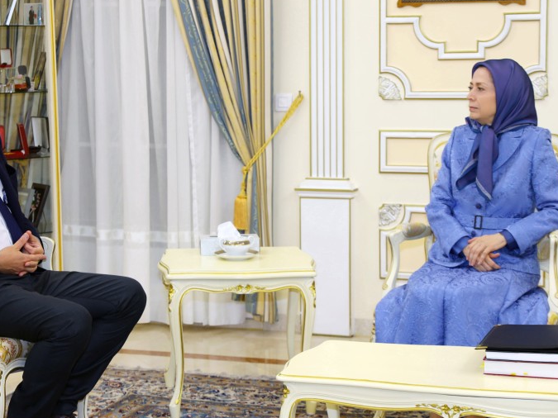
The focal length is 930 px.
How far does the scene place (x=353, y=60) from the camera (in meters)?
4.78

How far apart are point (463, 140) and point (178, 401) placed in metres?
1.53

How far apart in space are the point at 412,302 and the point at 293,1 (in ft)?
6.83

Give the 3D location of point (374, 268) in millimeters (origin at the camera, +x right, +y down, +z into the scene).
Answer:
(500, 315, 4888)

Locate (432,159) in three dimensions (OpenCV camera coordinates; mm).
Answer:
(661, -215, 4000)

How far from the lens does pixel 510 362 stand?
2.45 meters

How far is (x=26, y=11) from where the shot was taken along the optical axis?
4.90 metres

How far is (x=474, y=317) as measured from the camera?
3330mm

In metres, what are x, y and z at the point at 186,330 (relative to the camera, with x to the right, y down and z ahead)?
(-0.51, 0.68, 5.15)

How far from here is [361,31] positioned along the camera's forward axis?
476cm

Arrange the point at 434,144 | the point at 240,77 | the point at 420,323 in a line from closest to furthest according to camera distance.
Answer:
the point at 420,323 < the point at 434,144 < the point at 240,77

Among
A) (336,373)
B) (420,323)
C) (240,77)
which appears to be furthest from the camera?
(240,77)

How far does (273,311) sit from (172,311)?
4.69ft

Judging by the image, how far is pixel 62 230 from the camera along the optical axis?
5148 millimetres

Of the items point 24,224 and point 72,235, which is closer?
point 24,224

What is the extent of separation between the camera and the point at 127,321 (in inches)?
132

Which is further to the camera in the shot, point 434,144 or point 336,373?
point 434,144

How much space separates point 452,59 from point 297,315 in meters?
1.53

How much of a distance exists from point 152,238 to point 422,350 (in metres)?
2.72

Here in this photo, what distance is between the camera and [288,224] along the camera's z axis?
5035 mm

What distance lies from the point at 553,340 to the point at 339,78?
2578 millimetres

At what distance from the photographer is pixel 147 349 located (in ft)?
15.6

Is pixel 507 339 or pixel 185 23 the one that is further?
pixel 185 23
